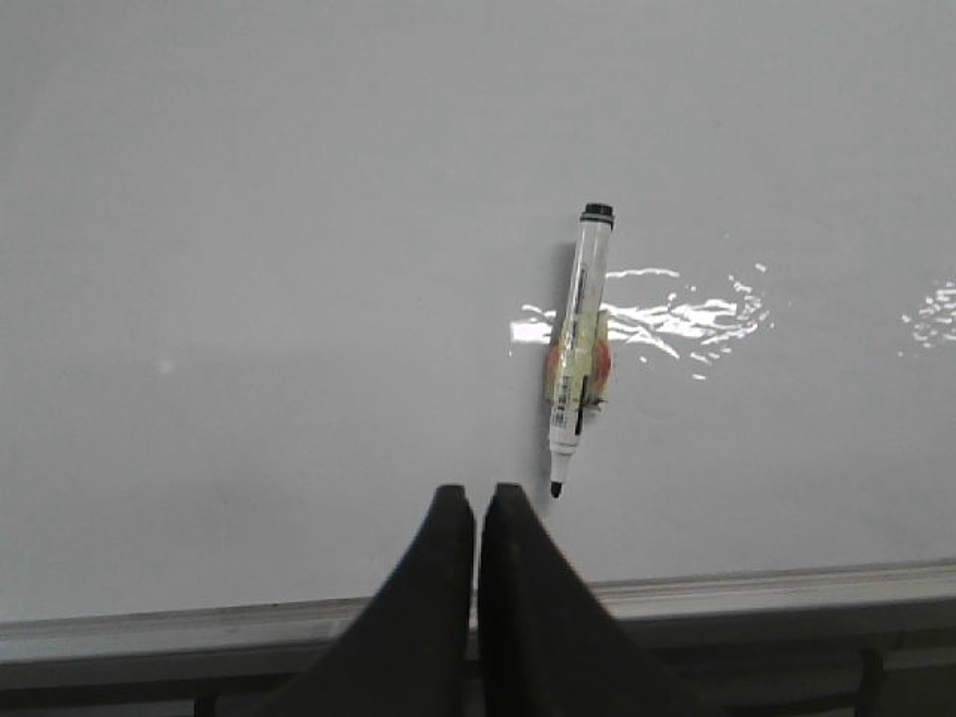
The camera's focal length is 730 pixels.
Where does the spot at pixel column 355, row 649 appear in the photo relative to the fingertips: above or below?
Below
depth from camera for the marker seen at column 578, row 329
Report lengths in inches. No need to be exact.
13 inches
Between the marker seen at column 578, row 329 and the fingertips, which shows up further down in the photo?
The fingertips
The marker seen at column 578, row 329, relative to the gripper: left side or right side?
Right
